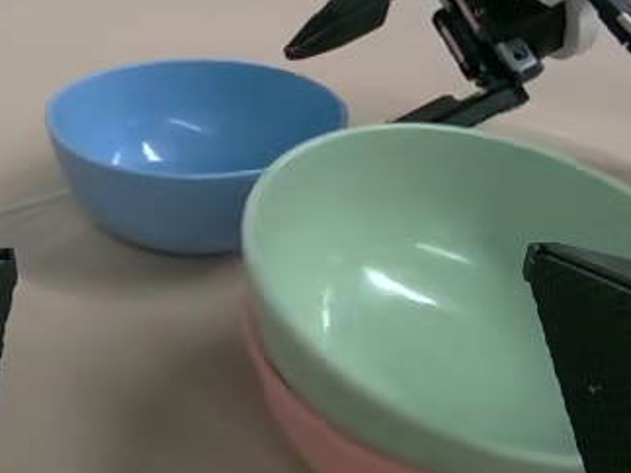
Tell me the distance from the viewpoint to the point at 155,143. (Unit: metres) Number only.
0.384
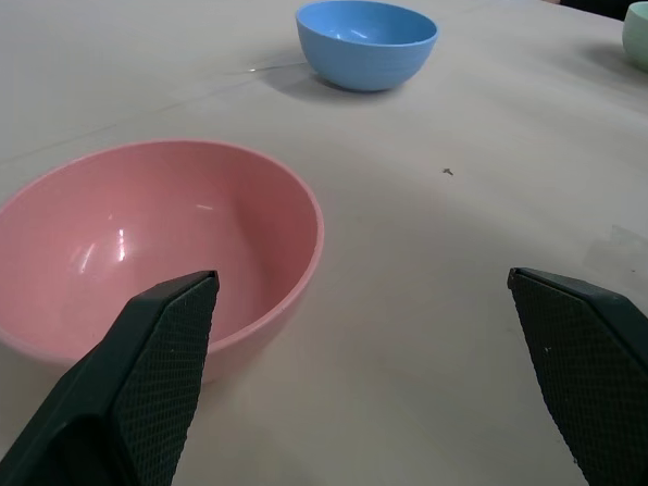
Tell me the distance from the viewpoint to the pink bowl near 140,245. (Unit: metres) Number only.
0.218
